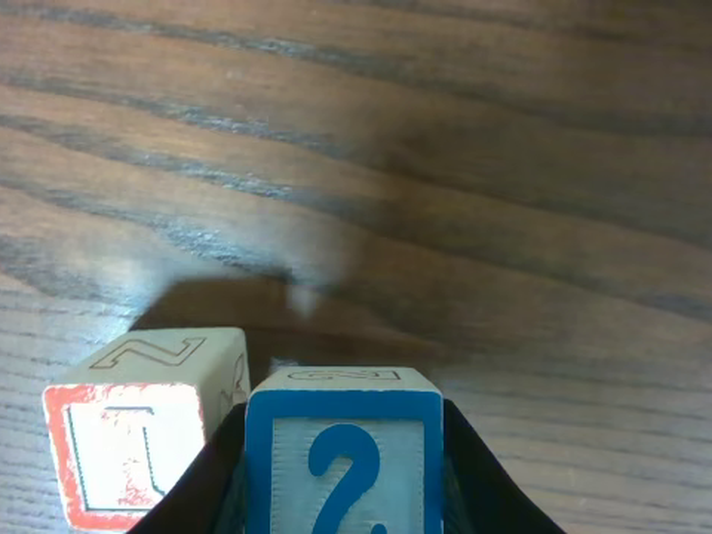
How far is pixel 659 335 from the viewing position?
10.9cm

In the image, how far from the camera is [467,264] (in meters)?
0.107

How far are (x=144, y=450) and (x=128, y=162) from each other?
0.061 m

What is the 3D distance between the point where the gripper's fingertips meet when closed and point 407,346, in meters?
0.028

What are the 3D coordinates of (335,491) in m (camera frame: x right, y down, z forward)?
(-0.003, 0.035, 0.076)

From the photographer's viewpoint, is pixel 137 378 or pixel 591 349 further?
pixel 591 349

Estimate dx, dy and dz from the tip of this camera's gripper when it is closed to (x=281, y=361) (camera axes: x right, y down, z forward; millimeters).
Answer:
(-13, -12, 18)

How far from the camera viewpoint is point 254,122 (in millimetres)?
103

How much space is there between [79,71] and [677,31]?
0.407 feet

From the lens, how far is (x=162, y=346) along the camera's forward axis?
10.2cm

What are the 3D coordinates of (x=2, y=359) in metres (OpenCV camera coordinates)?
(-0.089, 0.023, 0.116)

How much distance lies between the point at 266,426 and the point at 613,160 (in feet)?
0.284

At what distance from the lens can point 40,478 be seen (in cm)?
12.2

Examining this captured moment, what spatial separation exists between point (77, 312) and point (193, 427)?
1.98 inches

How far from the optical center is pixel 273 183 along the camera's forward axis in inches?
4.13

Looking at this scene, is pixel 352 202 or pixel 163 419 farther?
pixel 352 202

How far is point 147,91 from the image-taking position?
10.2 centimetres

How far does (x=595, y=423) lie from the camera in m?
0.113

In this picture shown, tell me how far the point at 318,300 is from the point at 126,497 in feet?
0.176

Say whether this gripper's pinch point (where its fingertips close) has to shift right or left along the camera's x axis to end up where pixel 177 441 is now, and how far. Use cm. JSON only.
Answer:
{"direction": "left", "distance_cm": 2.8}

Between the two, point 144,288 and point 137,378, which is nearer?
point 137,378

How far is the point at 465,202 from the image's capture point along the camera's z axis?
0.343ft

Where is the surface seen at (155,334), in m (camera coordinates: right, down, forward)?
(-0.046, 0.016, 0.109)

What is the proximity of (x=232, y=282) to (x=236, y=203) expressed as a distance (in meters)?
0.018

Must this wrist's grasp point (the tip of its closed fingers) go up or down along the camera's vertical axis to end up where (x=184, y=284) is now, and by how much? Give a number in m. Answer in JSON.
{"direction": "up", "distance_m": 0.030}
